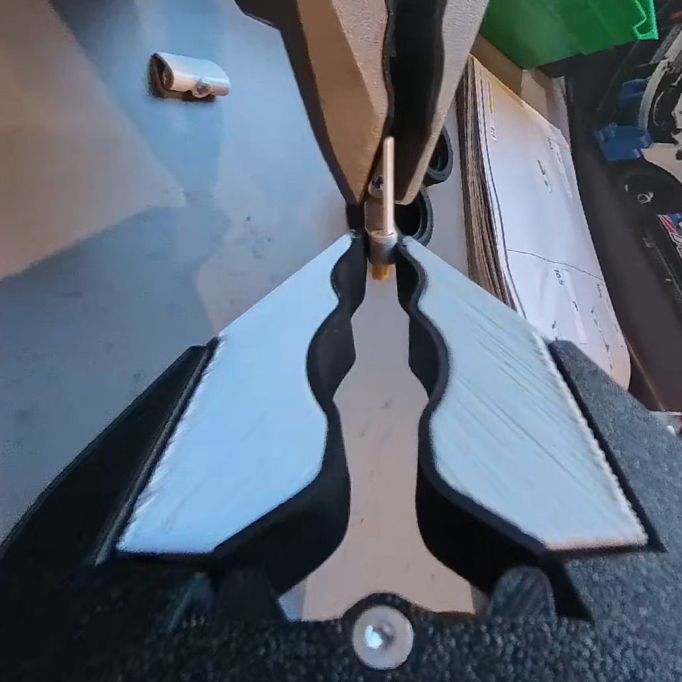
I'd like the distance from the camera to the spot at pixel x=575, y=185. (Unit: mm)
approx. 465mm
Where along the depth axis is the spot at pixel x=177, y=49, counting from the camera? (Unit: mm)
approx. 193mm
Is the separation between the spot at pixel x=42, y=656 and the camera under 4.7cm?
no
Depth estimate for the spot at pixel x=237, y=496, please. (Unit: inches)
approx. 2.9in
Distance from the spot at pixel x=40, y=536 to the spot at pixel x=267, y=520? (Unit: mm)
approx. 27mm
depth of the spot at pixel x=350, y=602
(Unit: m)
approx. 0.238m
